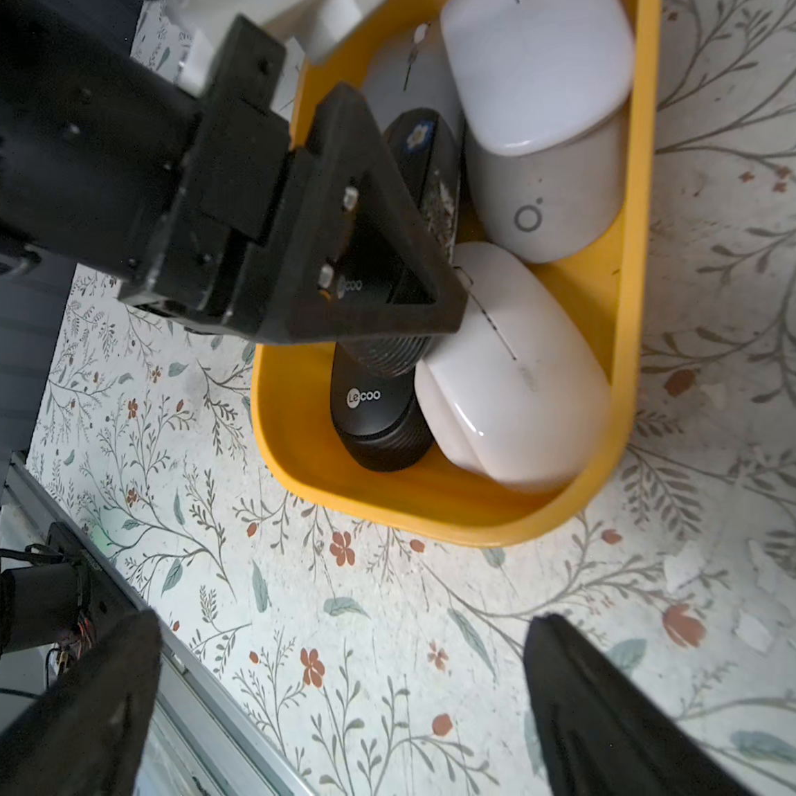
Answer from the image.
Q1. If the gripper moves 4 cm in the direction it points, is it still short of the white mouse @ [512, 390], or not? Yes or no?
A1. Yes

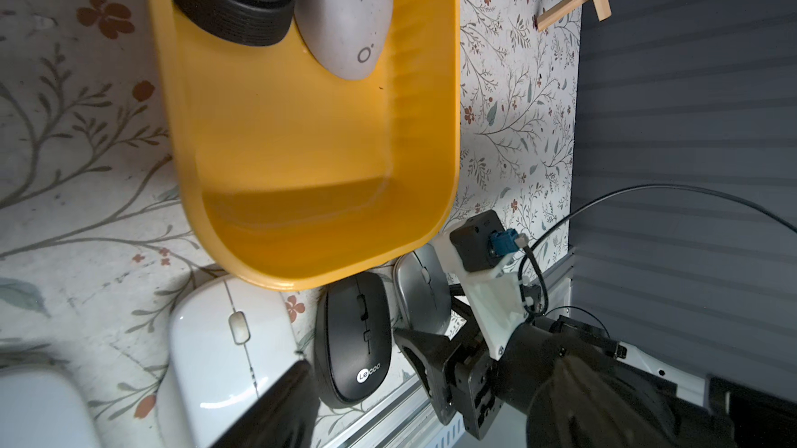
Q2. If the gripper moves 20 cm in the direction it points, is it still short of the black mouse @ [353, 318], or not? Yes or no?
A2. No

